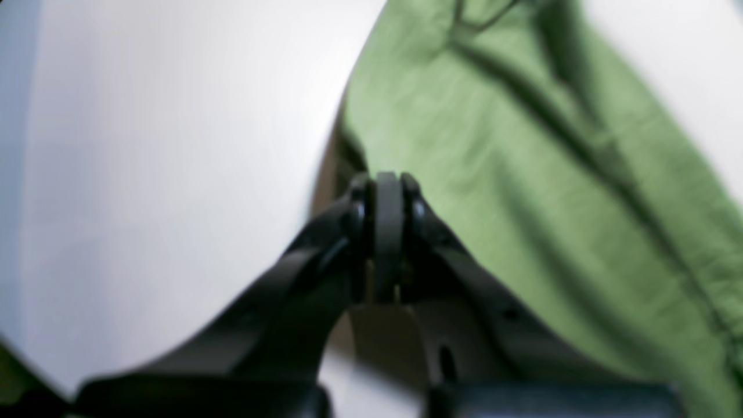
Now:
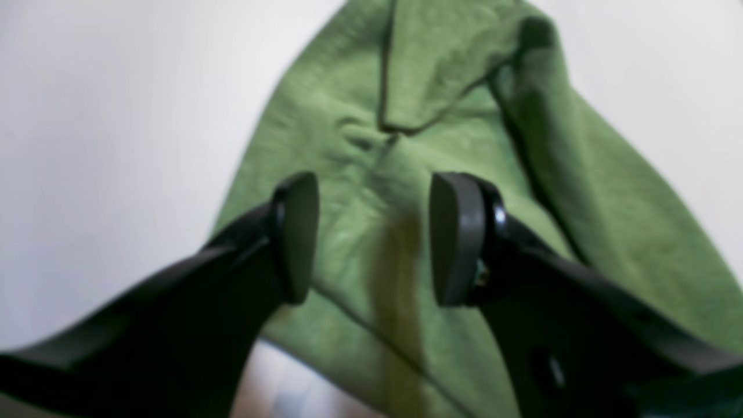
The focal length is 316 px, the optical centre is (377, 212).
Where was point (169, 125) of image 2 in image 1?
[314, 22]
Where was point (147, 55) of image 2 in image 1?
out of view
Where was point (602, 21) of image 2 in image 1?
out of view
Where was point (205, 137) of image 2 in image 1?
[336, 31]
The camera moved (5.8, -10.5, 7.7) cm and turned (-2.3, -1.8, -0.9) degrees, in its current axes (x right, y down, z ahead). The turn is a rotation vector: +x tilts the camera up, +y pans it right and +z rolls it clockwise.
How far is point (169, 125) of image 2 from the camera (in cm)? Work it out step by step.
Same point in image 1: (314, 22)
Lens distortion: small
With the camera's turn undone = (314, 22) rotated by (2.3, 1.8, 0.9) degrees = (326, 5)
Parallax in x = 326 - 169 = 157 px
Pixels from centre = 326 - 377 = -51 px
Depth = (focal length × move right - pixels from centre × move ahead) / parallax = (316 × 5.8 - (-51) × 7.7) / 157 = (1832.8 - (-392.7)) / 157 = 2225.5 / 157 = 14.2 cm
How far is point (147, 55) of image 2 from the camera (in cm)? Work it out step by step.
Same point in image 1: out of view, so can't triangulate
Estimated depth ≈ 14.3 cm
